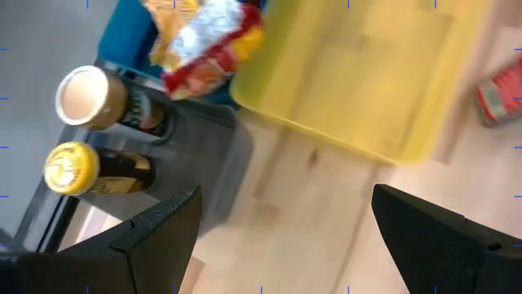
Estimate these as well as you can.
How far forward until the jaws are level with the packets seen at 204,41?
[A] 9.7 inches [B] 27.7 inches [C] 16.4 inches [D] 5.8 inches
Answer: D
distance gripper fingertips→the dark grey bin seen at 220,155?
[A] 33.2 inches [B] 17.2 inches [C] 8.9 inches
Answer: C
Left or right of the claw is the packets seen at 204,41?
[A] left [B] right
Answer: A
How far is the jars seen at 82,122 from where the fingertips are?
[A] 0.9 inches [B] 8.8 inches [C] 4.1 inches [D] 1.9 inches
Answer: B
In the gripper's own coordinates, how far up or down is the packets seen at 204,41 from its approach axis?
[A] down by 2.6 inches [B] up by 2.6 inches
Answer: B
